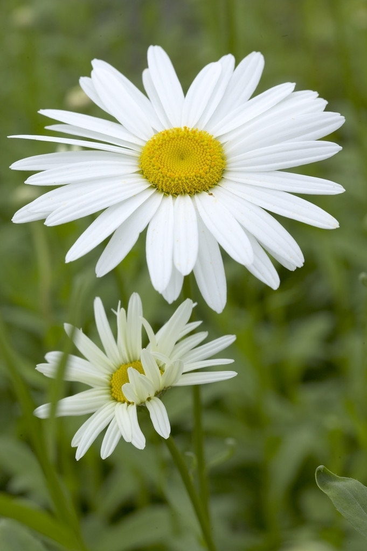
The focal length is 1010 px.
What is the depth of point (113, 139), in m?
0.28
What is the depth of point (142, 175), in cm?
27.0
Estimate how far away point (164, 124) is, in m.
0.28
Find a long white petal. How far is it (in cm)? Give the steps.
Position in the image: (285, 182)
Edges: (224, 175), (344, 190)
Apparent size = sqrt((344 - 224)**2 + (190 - 175)**2) = 121 px
Physical size ~ 3.0 cm
Distance = focal length * physical size / apparent size = 1010 * 3.0 / 121 = 25.0 cm
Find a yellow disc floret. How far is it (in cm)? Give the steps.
Position in the image: (182, 161)
Edges: (140, 161), (224, 160)
Apparent size = sqrt((224 - 140)**2 + (161 - 160)**2) = 84 px
Physical size ~ 2.2 cm
Distance = focal length * physical size / apparent size = 1010 * 2.2 / 84 = 26.5 cm
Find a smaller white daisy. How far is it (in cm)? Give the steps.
Position in the image: (132, 372)
Edges: (41, 417), (234, 336)
Apparent size = sqrt((234 - 41)**2 + (417 - 336)**2) = 209 px
Physical size ~ 5.1 cm
Distance = focal length * physical size / apparent size = 1010 * 5.1 / 209 = 24.6 cm
